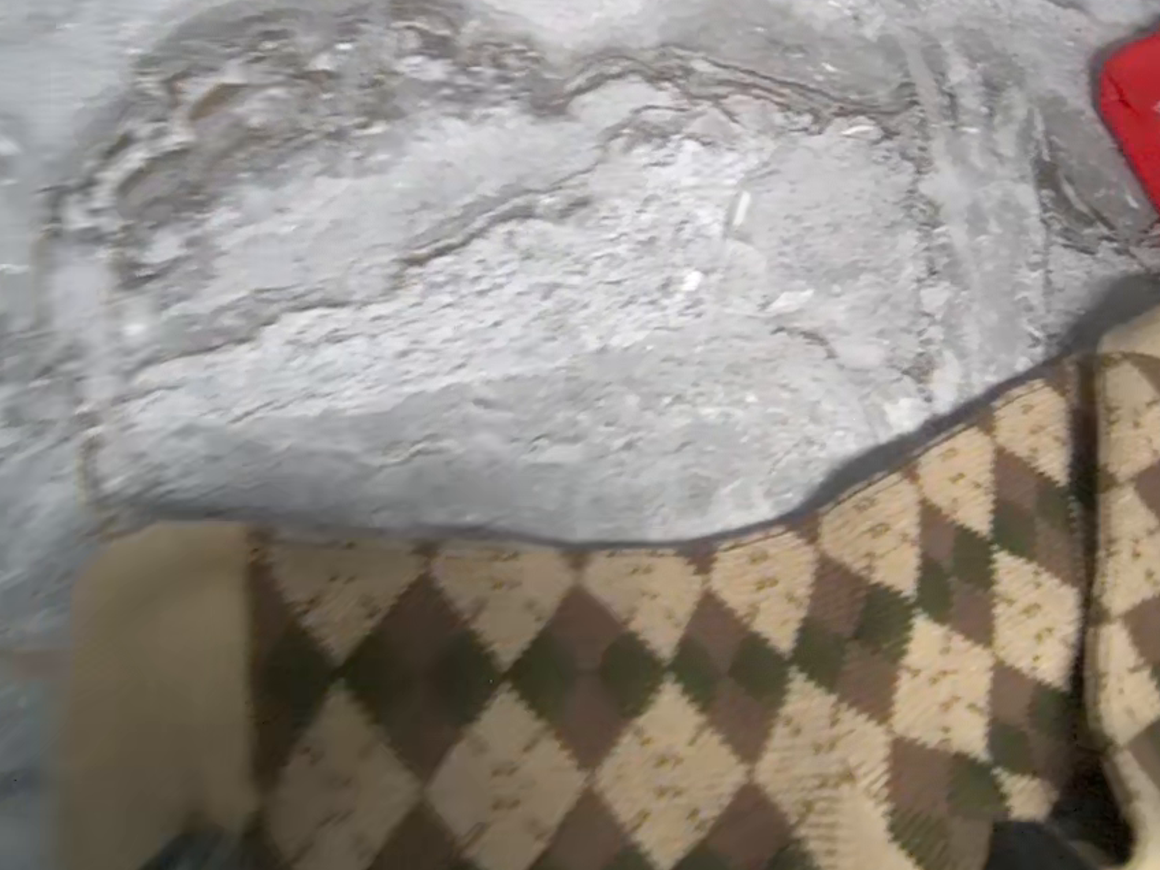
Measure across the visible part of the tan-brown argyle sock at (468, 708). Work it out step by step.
Actual span ≈ 20.6 cm
Opposite edges: (68, 719), (1069, 694)
Apparent span = sqrt((1069 - 68)^2 + (719 - 694)^2) = 1001 px
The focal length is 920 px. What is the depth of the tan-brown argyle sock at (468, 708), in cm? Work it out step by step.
Depth = focal length * actual span / apparent span = 920 * 20.6 / 1001 = 18.9 cm
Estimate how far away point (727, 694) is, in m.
0.188
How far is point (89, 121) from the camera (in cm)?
19.6
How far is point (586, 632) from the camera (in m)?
0.182
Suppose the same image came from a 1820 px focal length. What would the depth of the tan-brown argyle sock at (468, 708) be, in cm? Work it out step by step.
Depth = focal length * actual span / apparent span = 1820 * 20.6 / 1001 = 37.5 cm
